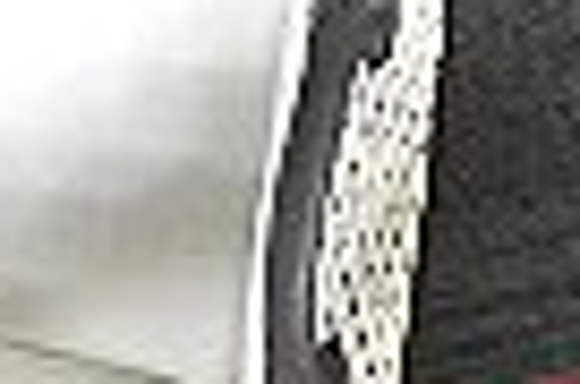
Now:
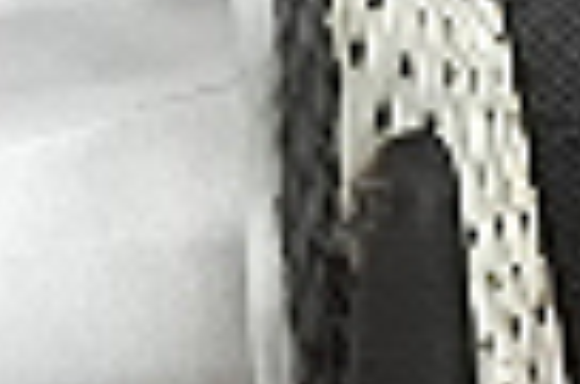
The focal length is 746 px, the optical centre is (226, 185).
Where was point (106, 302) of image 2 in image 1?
[125, 93]
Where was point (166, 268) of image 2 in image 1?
[176, 75]
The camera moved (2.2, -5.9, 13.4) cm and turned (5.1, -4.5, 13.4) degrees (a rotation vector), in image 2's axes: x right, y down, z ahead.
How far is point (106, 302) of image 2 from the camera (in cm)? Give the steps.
Match in image 1: (125, 93)
Lens distortion: small
Corrected for the turn = (125, 93) rotated by (-5.1, 4.5, -13.4) degrees = (173, 178)
Disparity in y = 178 - 302 = -124 px
Pixels from centre = 178 - 185 = -7 px
Depth = (focal length * move down - pixels from centre * move ahead) / disparity = (746 * (-5.9) - (-7) * 13.4) / (-124) = (-4401.4 - (-93.8)) / (-124) = -4307.6 / (-124) = 34.7 cm
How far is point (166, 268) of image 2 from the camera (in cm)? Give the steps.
Match in image 1: (176, 75)
Lens distortion: small
Corrected for the turn = (176, 75) rotated by (-5.1, 4.5, -13.4) degrees = (218, 149)
Disparity in y = 149 - 268 = -119 px
Pixels from centre = 149 - 185 = -36 px
Depth = (focal length * move down - pixels from centre * move ahead) / disparity = (746 * (-5.9) - (-36) * 13.4) / (-119) = (-4401.4 - (-482.4)) / (-119) = -3919 / (-119) = 32.9 cm
